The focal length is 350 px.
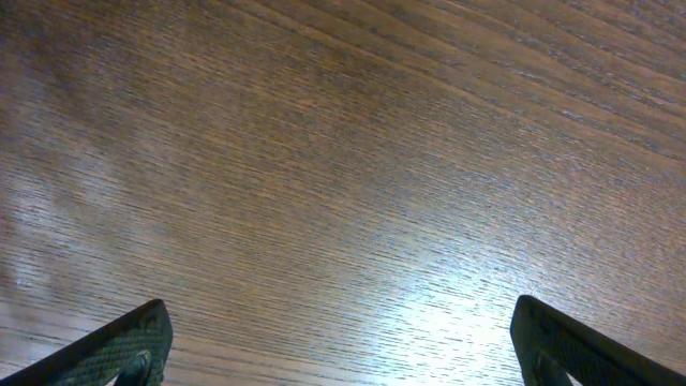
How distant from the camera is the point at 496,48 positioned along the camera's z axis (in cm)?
12.1

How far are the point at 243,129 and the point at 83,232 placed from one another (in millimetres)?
81

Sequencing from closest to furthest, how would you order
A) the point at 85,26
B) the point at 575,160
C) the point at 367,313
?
the point at 85,26 → the point at 575,160 → the point at 367,313

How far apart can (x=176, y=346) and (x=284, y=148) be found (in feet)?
0.360

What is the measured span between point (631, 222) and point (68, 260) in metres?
0.240

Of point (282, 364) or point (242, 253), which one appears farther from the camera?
point (282, 364)

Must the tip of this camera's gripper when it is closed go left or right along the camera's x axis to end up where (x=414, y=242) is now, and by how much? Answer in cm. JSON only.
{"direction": "right", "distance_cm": 3.1}

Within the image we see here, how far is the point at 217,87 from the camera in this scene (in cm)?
12.3

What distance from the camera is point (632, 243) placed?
0.151 metres

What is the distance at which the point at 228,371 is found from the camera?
169 mm

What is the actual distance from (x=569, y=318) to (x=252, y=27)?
0.123 m

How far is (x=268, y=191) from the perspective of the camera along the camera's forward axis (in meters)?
0.137

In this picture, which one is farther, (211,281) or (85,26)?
(211,281)

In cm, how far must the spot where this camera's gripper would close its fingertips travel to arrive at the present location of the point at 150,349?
4.8

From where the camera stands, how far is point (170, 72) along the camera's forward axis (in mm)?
121

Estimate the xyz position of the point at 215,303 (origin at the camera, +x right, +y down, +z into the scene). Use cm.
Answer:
(-5.7, 4.9, 15.5)

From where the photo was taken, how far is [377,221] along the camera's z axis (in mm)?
143

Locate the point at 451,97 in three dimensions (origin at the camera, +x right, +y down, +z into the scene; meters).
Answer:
(0.039, -0.035, 0.127)

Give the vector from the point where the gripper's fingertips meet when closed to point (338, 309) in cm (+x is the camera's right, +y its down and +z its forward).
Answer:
(-0.2, 1.9, 6.2)

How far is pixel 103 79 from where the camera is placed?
0.396 ft

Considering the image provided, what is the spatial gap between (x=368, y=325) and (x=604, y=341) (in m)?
0.107

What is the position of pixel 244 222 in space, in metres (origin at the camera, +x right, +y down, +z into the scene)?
(-0.040, 0.012, 0.141)

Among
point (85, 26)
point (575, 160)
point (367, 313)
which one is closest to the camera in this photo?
point (85, 26)

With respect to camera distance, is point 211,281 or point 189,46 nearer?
point 189,46

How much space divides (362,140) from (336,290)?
0.067m

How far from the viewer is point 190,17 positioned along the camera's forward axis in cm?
11.5

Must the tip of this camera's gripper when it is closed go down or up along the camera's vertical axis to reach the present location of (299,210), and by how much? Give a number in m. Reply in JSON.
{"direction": "up", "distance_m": 0.027}
